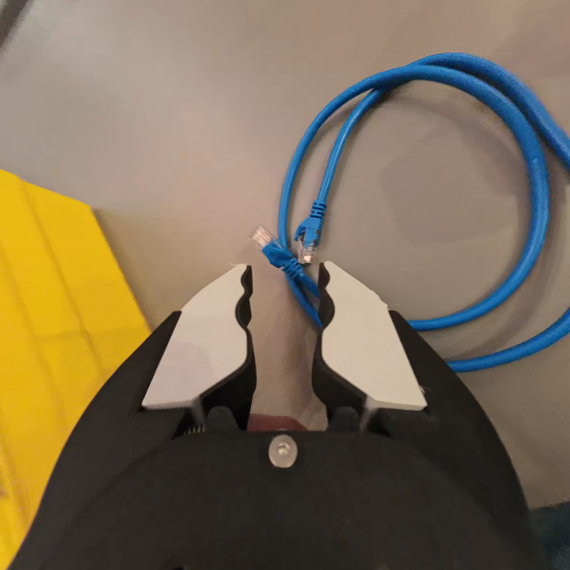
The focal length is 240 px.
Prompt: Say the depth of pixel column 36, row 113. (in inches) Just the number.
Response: 10.1

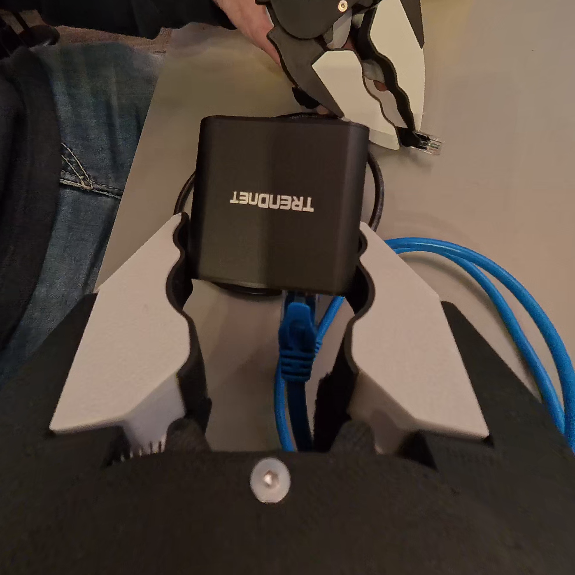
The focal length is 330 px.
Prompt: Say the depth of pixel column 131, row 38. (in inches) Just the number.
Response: 54.9

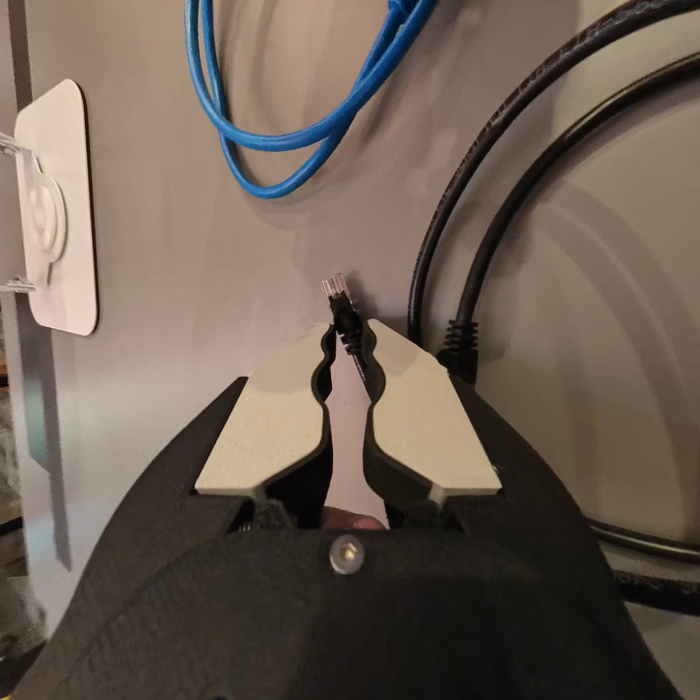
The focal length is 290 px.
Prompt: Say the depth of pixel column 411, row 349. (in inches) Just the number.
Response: 4.2

